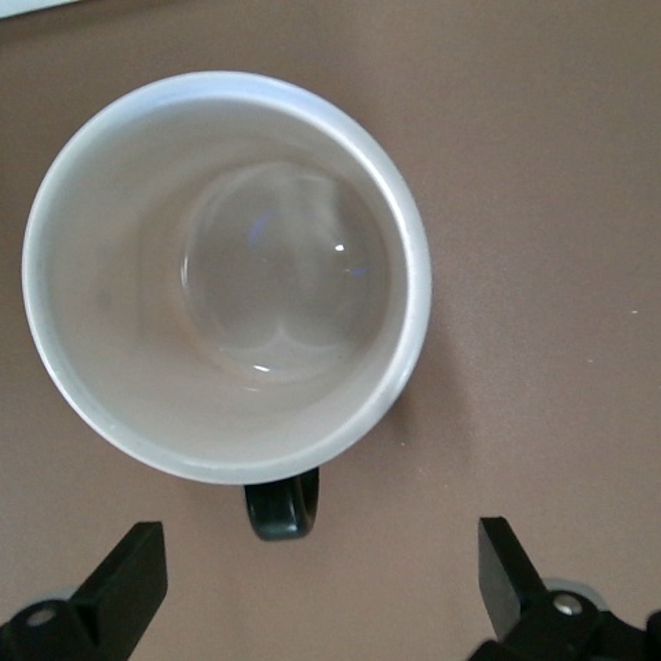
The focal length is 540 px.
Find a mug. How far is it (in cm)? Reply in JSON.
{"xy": [227, 276], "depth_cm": 20.8}
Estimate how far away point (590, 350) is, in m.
0.21
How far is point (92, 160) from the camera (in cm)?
12.5
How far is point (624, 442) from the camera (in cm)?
21.8
